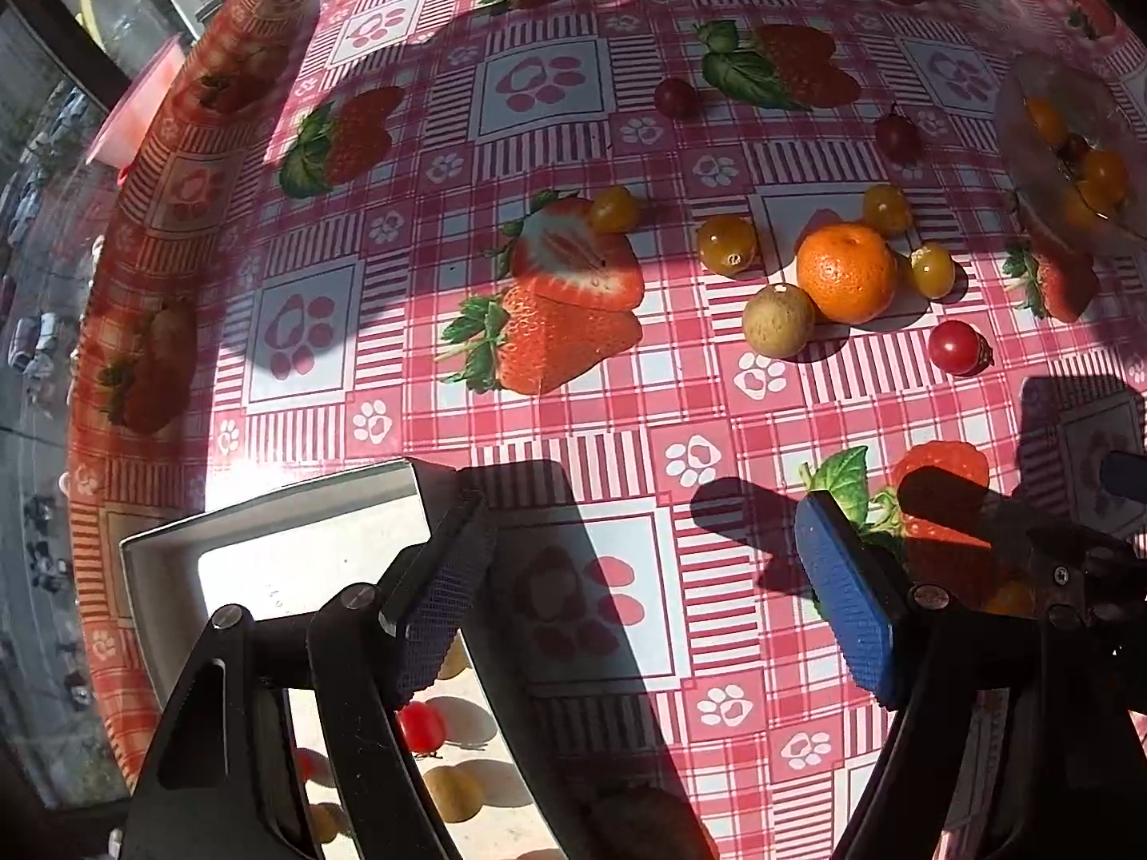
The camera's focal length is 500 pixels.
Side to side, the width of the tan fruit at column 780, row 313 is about 2.5 centimeters.
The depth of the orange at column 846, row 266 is 15.7 centimeters.
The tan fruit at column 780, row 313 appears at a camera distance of 16.2 centimeters.
